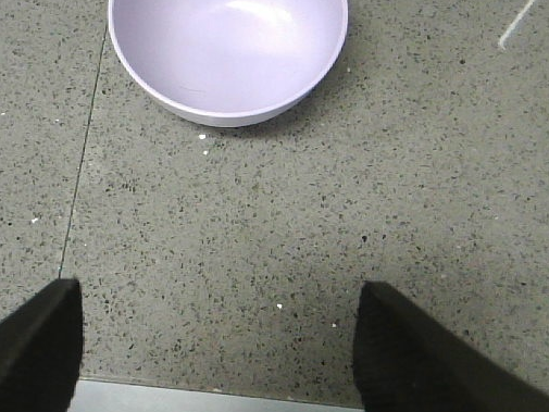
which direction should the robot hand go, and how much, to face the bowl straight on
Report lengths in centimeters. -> Right: 0.6 cm and up: 4.0 cm
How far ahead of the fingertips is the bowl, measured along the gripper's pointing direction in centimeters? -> Roughly 26.2 cm
